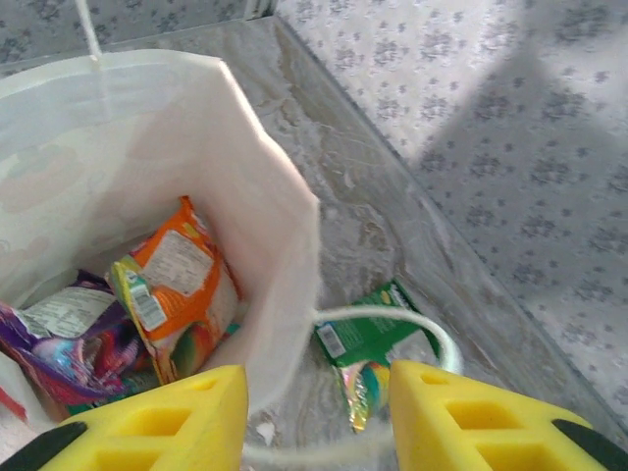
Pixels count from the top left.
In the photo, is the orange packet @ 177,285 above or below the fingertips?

above

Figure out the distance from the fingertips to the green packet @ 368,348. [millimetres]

approximately 362 millimetres

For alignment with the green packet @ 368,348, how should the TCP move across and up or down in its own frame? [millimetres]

right 61 millimetres; down 232 millimetres

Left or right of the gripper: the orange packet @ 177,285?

left

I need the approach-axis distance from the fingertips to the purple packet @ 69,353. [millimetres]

approximately 125 millimetres

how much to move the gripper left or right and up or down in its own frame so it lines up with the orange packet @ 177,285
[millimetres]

left 115 millimetres; down 100 millimetres

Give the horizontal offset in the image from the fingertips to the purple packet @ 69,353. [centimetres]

left 16.3 centimetres

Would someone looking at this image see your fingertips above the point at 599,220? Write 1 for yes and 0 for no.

0

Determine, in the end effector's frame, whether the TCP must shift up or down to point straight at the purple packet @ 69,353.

down

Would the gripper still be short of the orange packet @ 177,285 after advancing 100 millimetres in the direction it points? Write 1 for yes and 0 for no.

1

